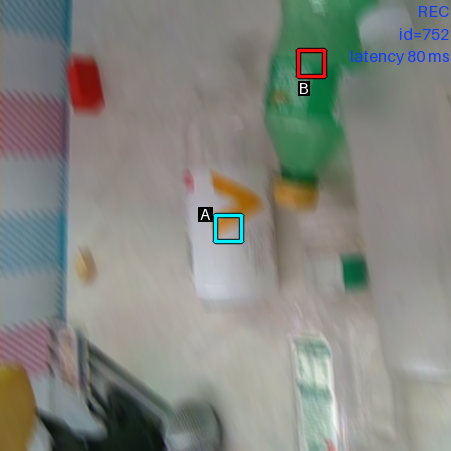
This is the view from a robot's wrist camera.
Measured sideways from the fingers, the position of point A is 0.025 m left.
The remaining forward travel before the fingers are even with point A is 0.243 m.
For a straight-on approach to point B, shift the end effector 0.029 m right and 0.016 m up.
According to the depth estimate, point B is 0.298 m from the camera.
